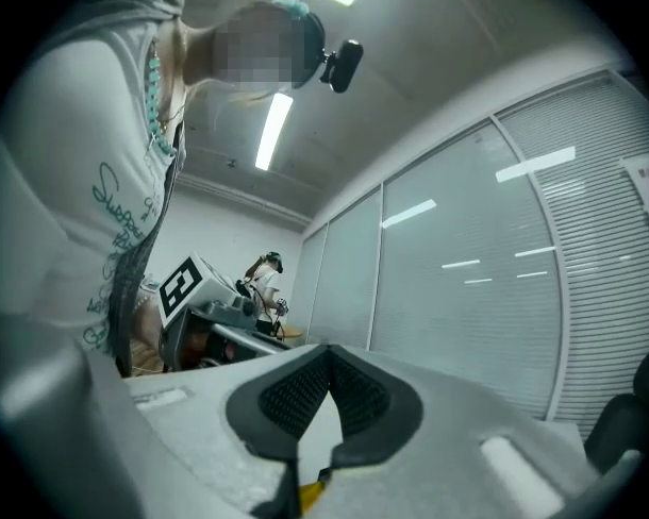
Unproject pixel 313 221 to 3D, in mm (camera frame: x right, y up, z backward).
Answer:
(-224, 751, -3160)

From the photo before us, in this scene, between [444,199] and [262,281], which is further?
[262,281]

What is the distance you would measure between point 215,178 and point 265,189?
1233 mm

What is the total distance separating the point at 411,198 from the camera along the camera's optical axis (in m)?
1.15

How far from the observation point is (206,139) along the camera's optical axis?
2.35m

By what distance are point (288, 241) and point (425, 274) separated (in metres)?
2.96

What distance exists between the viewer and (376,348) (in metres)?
1.01

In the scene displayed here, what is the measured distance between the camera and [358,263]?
1.51m

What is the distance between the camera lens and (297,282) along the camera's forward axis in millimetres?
2930

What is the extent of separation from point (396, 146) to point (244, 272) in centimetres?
311.6

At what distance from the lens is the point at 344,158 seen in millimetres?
2701

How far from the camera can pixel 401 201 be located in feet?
4.04

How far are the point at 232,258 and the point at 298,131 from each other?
2.60 meters

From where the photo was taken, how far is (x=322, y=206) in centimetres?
293.4

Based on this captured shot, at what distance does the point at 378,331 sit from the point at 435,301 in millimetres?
464

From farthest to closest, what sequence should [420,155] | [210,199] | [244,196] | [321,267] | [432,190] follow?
[210,199]
[244,196]
[321,267]
[420,155]
[432,190]

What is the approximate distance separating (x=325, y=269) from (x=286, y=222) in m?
1.96

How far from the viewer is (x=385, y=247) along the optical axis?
1.26m

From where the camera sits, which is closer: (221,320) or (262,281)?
(221,320)

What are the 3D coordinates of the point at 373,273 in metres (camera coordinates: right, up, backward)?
(0.405, -0.117, -1.277)

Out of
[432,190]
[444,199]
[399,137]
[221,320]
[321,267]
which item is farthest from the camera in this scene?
[321,267]

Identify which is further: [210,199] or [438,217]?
[210,199]

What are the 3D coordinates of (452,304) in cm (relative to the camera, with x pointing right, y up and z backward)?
(66.1, -23.0, -67.5)
